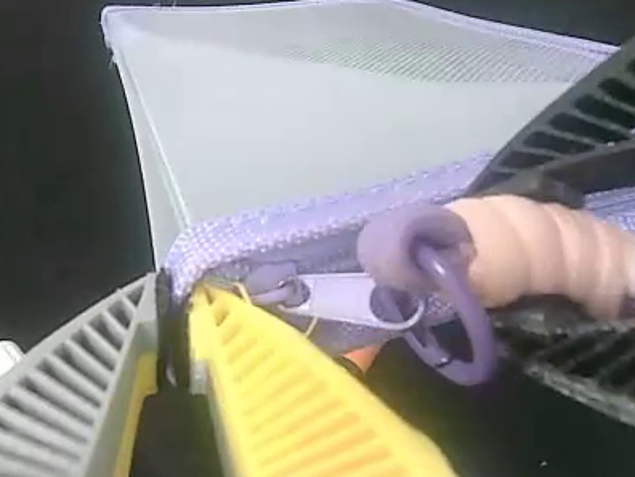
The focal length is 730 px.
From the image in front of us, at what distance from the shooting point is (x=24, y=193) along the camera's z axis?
0.31 m

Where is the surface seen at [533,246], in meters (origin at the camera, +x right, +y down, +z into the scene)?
(0.032, 0.001, 0.112)

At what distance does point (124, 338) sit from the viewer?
0.11 m

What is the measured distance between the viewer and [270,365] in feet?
0.35

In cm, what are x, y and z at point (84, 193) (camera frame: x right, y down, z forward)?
(-10.0, -1.9, 30.1)

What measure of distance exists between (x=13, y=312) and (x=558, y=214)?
0.22 m

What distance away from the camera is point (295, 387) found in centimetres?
10.2

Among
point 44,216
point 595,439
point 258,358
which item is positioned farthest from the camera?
point 44,216

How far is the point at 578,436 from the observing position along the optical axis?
0.22 meters

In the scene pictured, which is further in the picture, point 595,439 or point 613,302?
point 595,439

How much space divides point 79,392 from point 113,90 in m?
0.27

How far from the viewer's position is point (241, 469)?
0.09 meters

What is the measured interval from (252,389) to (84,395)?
0.02 m

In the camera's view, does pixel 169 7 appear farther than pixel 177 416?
Yes

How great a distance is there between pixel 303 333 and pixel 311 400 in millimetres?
35

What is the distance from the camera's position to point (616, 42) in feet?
1.04

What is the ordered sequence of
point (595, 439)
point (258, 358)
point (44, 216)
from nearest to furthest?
1. point (258, 358)
2. point (595, 439)
3. point (44, 216)

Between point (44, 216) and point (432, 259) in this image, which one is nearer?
point (432, 259)

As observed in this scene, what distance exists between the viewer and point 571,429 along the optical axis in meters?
0.22

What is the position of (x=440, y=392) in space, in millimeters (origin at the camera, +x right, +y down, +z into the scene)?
(37, 47, 233)

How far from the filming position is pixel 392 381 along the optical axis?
0.23 m

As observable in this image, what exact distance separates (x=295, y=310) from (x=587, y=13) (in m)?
0.26
